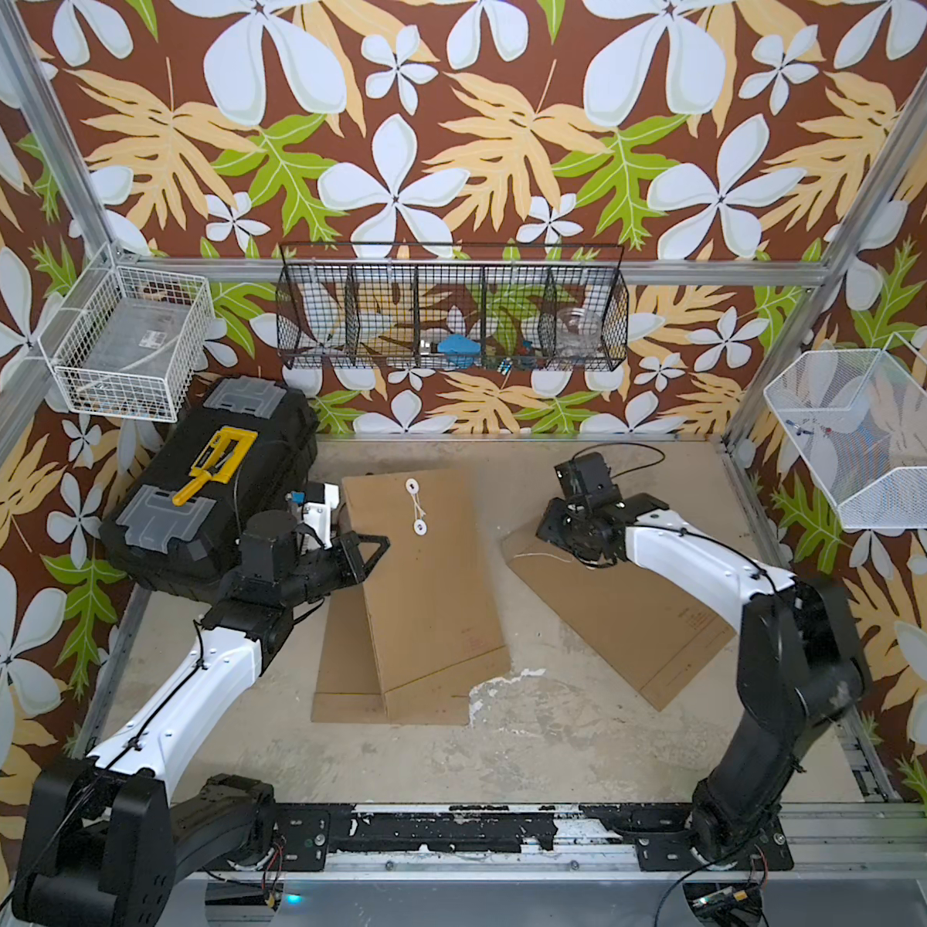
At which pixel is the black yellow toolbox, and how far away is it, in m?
(201, 524), 0.866 m
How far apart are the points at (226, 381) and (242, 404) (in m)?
0.078
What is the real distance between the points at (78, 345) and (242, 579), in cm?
46.7
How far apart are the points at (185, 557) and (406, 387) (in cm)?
55.2
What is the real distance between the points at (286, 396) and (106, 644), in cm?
53.3
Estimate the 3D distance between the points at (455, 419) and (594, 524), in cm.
60.5
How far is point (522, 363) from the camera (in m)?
0.961
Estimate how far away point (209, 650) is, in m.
0.557
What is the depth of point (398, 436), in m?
1.269
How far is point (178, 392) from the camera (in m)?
0.835
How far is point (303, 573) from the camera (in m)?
0.693
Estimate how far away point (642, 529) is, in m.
0.642
